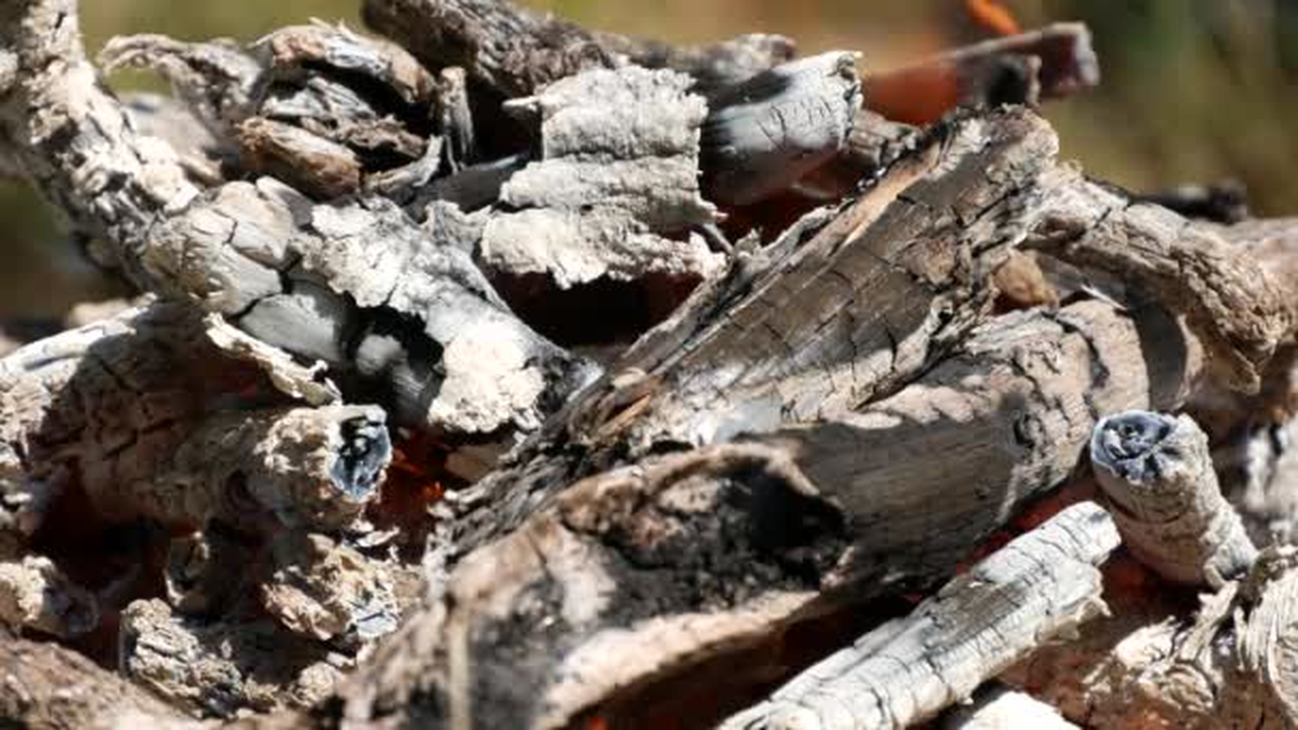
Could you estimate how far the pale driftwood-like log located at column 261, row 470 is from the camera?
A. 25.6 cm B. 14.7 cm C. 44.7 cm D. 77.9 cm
D.

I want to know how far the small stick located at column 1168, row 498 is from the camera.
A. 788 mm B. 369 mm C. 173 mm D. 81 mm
A.

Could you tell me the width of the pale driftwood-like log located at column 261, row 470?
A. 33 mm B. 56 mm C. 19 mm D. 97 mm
A.

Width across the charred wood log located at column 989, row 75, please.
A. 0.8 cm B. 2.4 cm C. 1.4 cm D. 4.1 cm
B.

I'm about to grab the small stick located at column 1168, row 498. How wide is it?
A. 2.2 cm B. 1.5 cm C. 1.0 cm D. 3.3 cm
D.

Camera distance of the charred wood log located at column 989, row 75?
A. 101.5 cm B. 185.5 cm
A.

